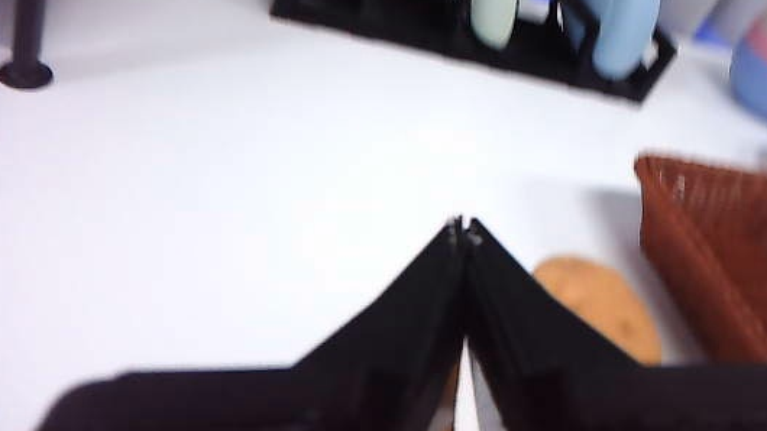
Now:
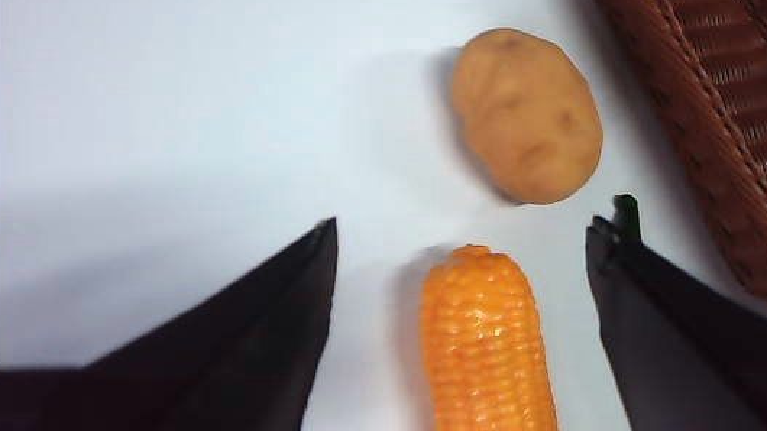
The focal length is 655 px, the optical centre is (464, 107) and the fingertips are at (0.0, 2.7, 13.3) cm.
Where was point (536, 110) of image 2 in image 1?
[599, 313]
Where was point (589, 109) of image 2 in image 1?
[646, 324]
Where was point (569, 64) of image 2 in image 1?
[626, 286]
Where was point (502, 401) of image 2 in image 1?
out of view
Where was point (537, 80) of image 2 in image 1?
[599, 289]
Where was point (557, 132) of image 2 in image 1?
[619, 335]
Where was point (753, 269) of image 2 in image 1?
out of view
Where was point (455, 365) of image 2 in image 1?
out of view
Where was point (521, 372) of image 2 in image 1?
out of view
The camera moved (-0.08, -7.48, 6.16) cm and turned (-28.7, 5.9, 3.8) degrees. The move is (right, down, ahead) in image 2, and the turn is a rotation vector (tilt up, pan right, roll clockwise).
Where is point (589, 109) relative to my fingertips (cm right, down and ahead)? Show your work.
Match in image 1: (646, 324)
Lens distortion: small
Without the rotation = (646, 324) rotated by (28.7, -5.9, -3.8) degrees = (572, -24)
Parallax in y = -24 - 109 = -133 px
Pixels from centre = -24 - 107 = -131 px
Depth = (focal length × move down - pixels from centre × move ahead) / parallax = (655 × (-7.48) - (-131) × 6.16) / (-133) = (-4899.4 - (-806.96)) / (-133) = -4092.44 / (-133) = 30.8 cm
Right of the camera = (x - centre x) × depth / focal length = (589 - 464) × 30.8 / 655 = 5.9 cm
Down from the camera = (y - centre y) × depth / focal length = (109 - 107) × 30.8 / 655 = 0.1 cm
From the fingertips = (right, down, depth) - fingertips = (5.9, 0.1, 30.8) - (0.0, 2.7, 13.3) = (5.9, -2.6, 17.5) cm
Is that point where the fingertips would close? no
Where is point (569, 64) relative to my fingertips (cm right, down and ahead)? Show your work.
Match in image 1: (626, 286)
Lens distortion: small
Without the rotation = (626, 286) rotated by (28.7, -5.9, -3.8) degrees = (554, -58)
Parallax in y = -58 - 64 = -122 px
Pixels from centre = -58 - 107 = -165 px
Depth = (focal length × move down - pixels from centre × move ahead) / parallax = (655 × (-7.48) - (-165) × 6.16) / (-122) = (-4899.4 - (-1016.4)) / (-122) = -3883 / (-122) = 31.8 cm
Right of the camera = (x - centre x) × depth / focal length = (569 - 464) × 31.8 / 655 = 5.1 cm
Down from the camera = (y - centre y) × depth / focal length = (64 - 107) × 31.8 / 655 = -2.1 cm
From the fingertips = (right, down, depth) - fingertips = (5.1, -2.1, 31.8) - (0.0, 2.7, 13.3) = (5.1, -4.8, 18.5) cm
Is that point where the fingertips would close? no
